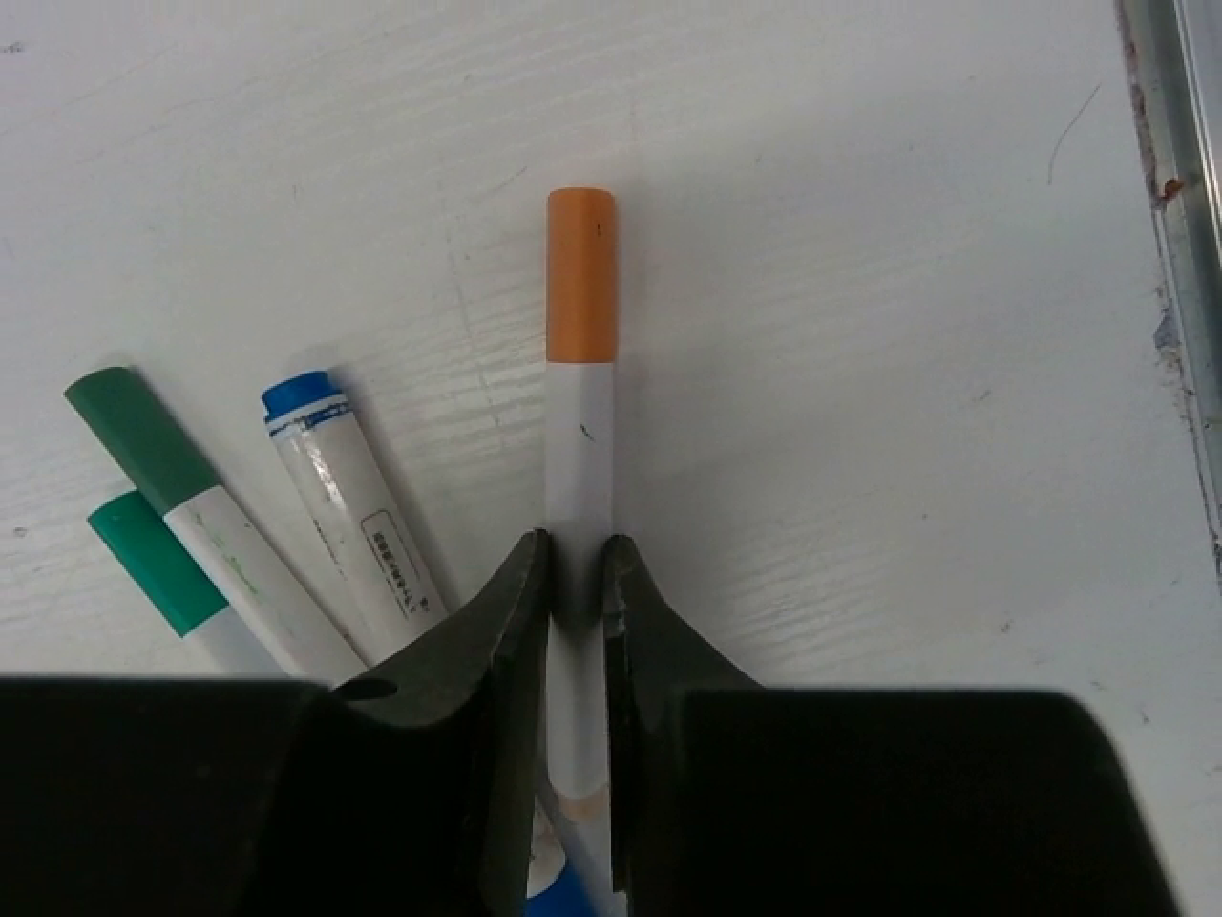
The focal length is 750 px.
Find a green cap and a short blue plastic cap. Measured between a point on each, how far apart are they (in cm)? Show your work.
Green cap: pixel (111, 400), depth ≈ 14.6 cm
Short blue plastic cap: pixel (302, 390), depth ≈ 13.6 cm
Offset in the image plane ≈ 4.2 cm
Depth offset = 14.6 - 13.6 = 1.0 cm
Total distance = √(offset in the image plane² + depth offset²) = √(4.2² + 1.0²) = 4.3 cm
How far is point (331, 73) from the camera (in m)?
0.138
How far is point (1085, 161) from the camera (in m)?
0.133
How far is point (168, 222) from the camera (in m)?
0.145
